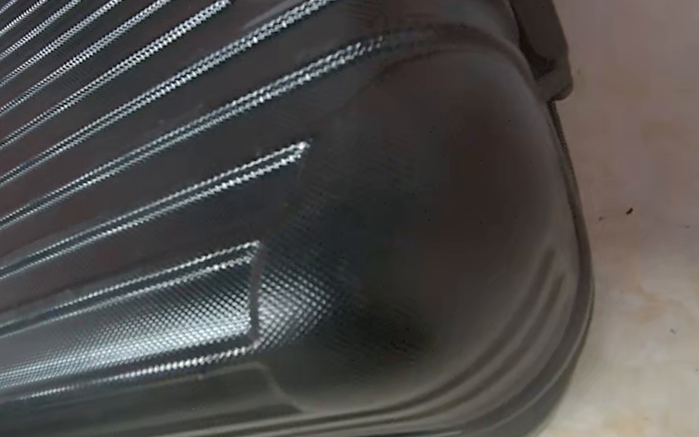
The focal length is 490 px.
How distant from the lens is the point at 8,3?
236 millimetres

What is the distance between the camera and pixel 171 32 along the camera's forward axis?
0.14 metres

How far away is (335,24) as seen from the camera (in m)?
0.11

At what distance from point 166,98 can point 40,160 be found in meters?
0.06

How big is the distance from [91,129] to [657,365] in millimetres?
274

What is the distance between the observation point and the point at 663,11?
0.34 meters

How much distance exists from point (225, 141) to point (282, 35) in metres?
0.03

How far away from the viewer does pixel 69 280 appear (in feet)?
0.41

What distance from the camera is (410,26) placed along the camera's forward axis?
0.348ft

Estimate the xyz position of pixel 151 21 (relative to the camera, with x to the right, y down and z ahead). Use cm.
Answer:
(-6.4, -5.9, 15.4)

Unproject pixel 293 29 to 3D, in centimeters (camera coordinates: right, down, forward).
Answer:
(-1.4, -4.1, 11.7)

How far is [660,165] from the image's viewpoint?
0.30 meters

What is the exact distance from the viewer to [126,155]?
0.432 feet

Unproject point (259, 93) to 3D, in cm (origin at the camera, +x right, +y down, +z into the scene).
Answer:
(-2.2, -2.7, 11.4)

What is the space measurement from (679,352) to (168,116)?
260mm

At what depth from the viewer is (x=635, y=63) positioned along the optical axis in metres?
0.33

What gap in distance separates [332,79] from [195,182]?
0.04 m
